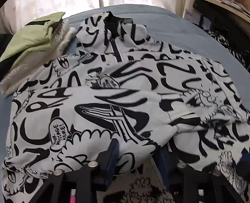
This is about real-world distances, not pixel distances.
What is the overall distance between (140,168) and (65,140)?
0.351 feet

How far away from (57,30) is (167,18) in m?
0.621

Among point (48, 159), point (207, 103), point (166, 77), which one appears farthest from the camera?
point (166, 77)

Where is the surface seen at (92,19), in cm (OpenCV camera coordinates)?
(-13.8, -33.1, 38.2)

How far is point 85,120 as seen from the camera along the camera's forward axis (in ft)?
0.424

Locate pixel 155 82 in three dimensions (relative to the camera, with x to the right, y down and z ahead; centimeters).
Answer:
(6.6, -4.3, 25.0)

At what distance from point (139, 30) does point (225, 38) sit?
80.2 cm

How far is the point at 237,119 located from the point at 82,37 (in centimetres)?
47.0

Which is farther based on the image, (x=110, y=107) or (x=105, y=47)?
(x=105, y=47)

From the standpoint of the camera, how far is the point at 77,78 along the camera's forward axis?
274 millimetres

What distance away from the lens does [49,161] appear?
0.103m

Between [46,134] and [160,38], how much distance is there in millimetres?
462

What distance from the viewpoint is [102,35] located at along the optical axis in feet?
1.073

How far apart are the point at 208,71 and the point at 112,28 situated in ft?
1.071

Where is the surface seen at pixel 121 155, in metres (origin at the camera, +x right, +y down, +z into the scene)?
(-0.004, 0.053, 0.109)

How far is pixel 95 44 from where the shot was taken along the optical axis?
32.0 centimetres

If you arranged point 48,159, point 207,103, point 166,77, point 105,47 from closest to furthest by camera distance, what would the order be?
point 48,159, point 207,103, point 166,77, point 105,47

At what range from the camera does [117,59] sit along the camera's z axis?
31.3cm

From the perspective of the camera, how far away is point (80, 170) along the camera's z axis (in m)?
0.069

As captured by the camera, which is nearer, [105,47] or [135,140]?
[135,140]

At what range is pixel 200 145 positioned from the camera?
170mm

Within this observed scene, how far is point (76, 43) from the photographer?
0.403 meters

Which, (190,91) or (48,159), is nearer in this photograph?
(48,159)
